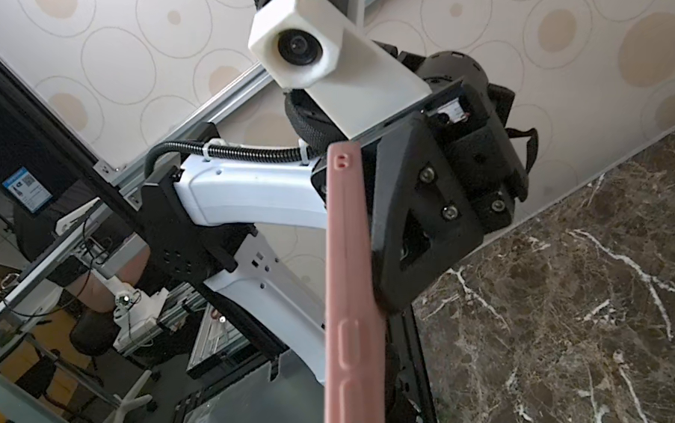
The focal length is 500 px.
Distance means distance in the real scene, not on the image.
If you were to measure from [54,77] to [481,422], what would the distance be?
0.74 m

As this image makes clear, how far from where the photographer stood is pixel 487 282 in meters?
0.77

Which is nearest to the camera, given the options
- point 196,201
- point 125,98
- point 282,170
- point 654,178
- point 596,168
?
point 282,170

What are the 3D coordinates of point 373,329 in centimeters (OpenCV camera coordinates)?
(0.8, 2.2, 10.1)

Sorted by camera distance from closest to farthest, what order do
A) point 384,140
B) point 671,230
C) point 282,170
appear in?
point 384,140 < point 282,170 < point 671,230

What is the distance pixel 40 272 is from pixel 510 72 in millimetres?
861

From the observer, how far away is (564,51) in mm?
754

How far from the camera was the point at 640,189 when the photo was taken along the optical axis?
0.71 metres

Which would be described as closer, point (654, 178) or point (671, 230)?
point (671, 230)

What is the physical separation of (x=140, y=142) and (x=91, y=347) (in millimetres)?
1189

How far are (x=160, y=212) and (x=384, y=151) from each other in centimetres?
27.6

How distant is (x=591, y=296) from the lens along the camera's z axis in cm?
63.1

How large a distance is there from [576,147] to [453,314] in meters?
0.34

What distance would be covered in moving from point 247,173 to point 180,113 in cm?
42.4

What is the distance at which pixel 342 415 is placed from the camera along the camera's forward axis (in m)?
0.09

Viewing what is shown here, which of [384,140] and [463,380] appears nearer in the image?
[384,140]

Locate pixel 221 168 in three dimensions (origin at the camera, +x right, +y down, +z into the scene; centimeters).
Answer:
(-9.6, -3.3, 42.7)

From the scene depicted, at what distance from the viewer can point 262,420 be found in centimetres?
87.6

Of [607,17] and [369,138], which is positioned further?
[607,17]

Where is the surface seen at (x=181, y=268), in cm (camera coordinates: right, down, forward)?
(-14.8, 5.1, 48.6)

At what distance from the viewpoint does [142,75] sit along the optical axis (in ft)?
2.50

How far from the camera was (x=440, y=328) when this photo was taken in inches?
29.96

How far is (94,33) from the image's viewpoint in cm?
73.1
